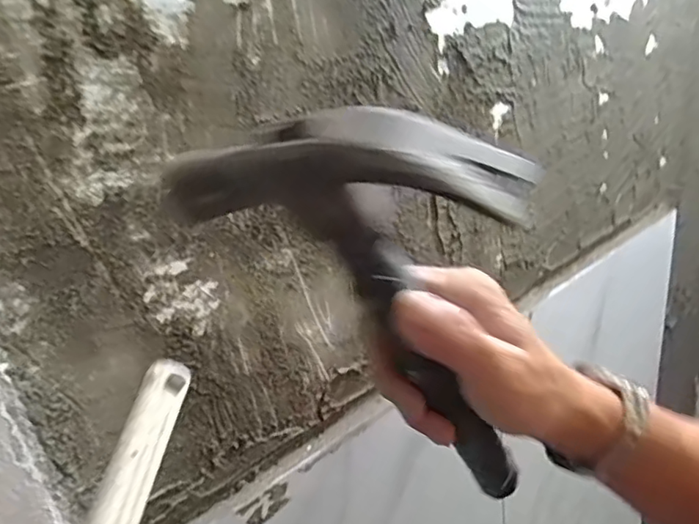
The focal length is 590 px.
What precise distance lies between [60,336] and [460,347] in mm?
231

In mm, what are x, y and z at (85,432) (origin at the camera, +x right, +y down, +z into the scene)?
(-159, 103, 369)

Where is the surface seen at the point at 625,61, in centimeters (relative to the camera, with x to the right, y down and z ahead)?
(30.9, -22.5, 63.3)

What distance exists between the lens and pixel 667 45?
692 millimetres

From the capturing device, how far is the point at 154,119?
13.63 inches

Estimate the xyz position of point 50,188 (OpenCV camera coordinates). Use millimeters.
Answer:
(-157, -39, 322)

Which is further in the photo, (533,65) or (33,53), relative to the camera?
(533,65)

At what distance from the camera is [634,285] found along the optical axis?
87.2cm

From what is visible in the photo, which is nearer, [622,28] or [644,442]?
[644,442]

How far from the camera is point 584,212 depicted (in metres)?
0.674

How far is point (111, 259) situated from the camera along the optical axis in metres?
0.352

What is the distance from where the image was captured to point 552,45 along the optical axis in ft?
1.803

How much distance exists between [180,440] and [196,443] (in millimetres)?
14

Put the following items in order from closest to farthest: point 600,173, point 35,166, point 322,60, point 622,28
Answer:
point 35,166
point 322,60
point 622,28
point 600,173

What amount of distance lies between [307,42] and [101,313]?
0.708 feet

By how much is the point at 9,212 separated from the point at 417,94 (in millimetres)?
297

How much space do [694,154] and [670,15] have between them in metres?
0.276

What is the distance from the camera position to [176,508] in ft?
1.392

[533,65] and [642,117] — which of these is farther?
[642,117]

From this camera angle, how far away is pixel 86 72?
0.318 meters

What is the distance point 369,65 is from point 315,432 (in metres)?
0.295

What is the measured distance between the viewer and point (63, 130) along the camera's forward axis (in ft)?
1.046

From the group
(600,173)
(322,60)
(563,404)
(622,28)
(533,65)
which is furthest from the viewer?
(600,173)
